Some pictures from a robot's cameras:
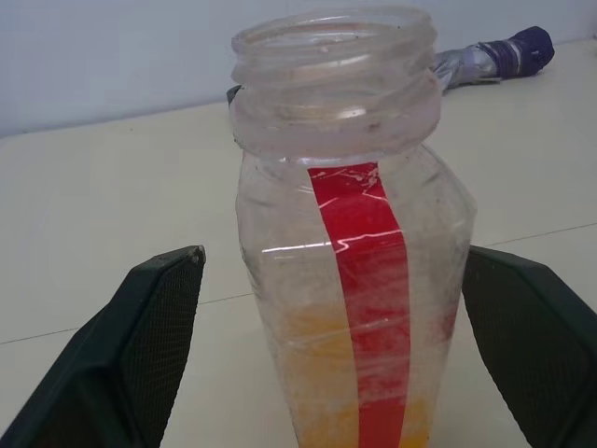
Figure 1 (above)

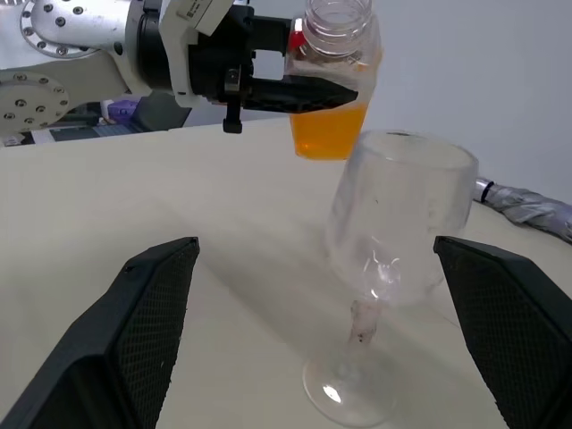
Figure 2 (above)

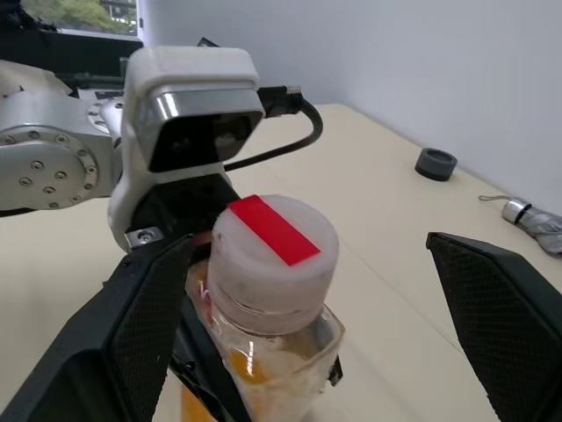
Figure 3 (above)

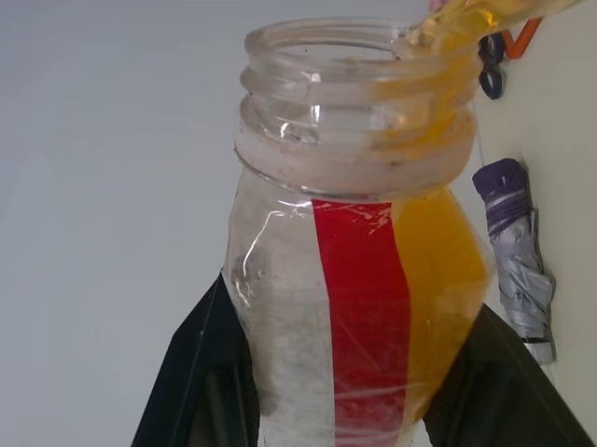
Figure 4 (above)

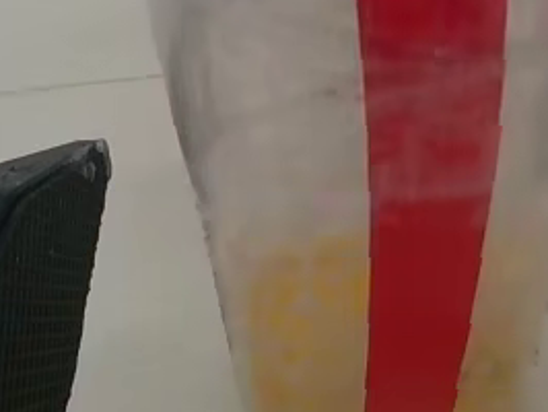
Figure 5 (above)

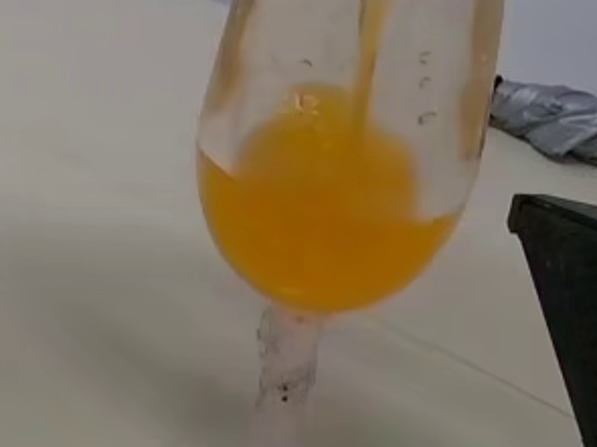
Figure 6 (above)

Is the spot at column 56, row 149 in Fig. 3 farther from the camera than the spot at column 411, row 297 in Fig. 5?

yes

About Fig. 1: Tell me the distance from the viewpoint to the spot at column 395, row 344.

approximately 81 millimetres

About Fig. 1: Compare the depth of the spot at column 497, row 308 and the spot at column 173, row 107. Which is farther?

the spot at column 173, row 107

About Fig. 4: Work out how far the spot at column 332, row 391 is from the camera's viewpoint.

approximately 66 millimetres

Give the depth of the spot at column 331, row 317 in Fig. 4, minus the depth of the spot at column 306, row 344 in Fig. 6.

-179 millimetres

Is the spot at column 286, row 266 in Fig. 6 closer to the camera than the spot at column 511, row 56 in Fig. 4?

yes

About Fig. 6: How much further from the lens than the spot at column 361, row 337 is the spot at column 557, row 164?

approximately 224 millimetres

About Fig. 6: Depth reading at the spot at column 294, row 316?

approximately 231 millimetres

